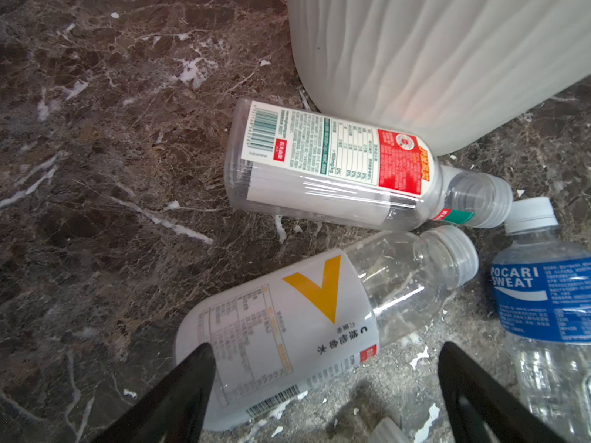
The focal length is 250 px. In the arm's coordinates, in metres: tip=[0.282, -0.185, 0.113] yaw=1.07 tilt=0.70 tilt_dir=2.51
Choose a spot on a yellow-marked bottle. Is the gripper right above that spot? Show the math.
Yellow-marked bottle: pixel (291, 328)
Going straight down, the gripper lands at: (315, 336)
Gap right in the image: about -0.012 m
Gap up in the image: about 0.004 m
Image right, in the arm's axes = (cos(yaw), sin(yaw)) = (cos(1.07), sin(1.07)) = (0.480, 0.877)
Image up, in the arm's axes = (-sin(yaw), cos(yaw)) = (-0.877, 0.480)
Move = gap right * image right + gap up * image up = -0.012 * (0.480, 0.877) + 0.004 * (-0.877, 0.480) = (-0.009, -0.009) m
Goal = tip + move = (0.282, -0.185) + (-0.009, -0.009) = (0.273, -0.194) m
Length of the move = sqrt((-0.009)^2 + (-0.009)^2) = 0.013 m
Lined up (within 0.02 m)? 0.013 < 0.02, so yes
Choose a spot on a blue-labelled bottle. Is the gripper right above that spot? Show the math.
Blue-labelled bottle: pixel (559, 319)
Going straight down, the gripper lands at: (315, 336)
Gap right in the image: about 0.153 m
Gap up in the image: about 0.003 m
Image right, in the arm's axes = (cos(yaw), sin(yaw)) = (cos(1.07), sin(1.07)) = (0.480, 0.877)
Image up, in the arm's axes = (-sin(yaw), cos(yaw)) = (-0.877, 0.480)
Move = gap right * image right + gap up * image up = 0.153 * (0.480, 0.877) + 0.003 * (-0.877, 0.480) = (0.071, 0.136) m
Goal = tip + move = (0.282, -0.185) + (0.071, 0.136) = (0.353, -0.049) m
Length of the move = sqrt(0.071^2 + 0.136^2) = 0.153 m
Lined up (within 0.02 m)? 0.153 >= 0.02, so no
